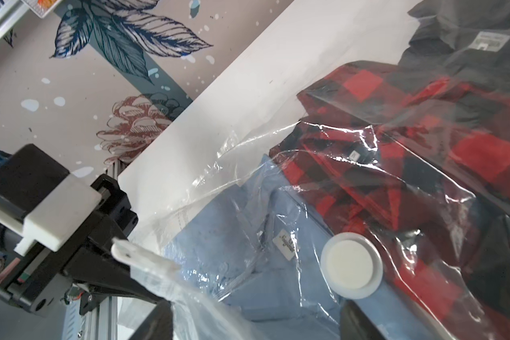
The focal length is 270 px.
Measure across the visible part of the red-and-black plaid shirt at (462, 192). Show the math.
Physical size ≈ 19.6 cm
Endpoints: (433, 315), (487, 92)
Apparent size = sqrt((487 - 433)^2 + (315 - 92)^2) = 229 px
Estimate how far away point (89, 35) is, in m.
0.629
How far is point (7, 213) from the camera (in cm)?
14.4
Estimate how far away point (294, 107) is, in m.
0.457
